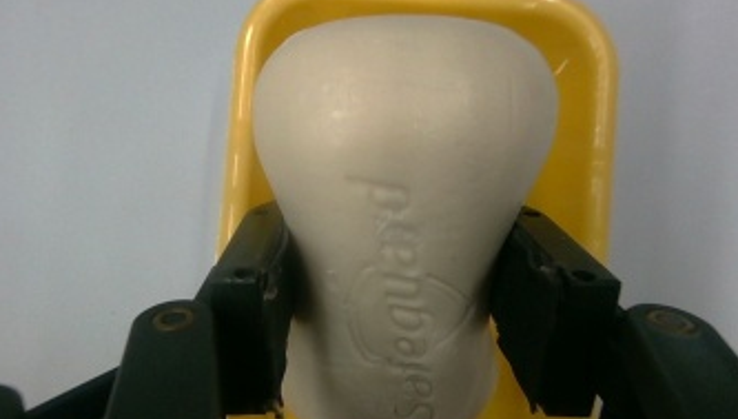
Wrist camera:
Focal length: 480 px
Input: Measure the straight-line distance from the point at (586, 335) to the point at (397, 162). Measure in centimetres. Just the number.
Output: 3.9
Input: how far away is the point at (397, 162) from the camera in this shot
Measure in centimetres. Just the number.
Output: 6.5
Input: Distance from camera: which is greater, the point at (623, 397) or the point at (222, 72)?
Output: point at (222, 72)
Input: Now determine: the point at (380, 160) or the point at (12, 136), which is farther from the camera?
Output: point at (12, 136)
Input: Work out how far the point at (462, 377) is from the camera's viewpoint. Measure in centimetres. Just the number.
Output: 8.3
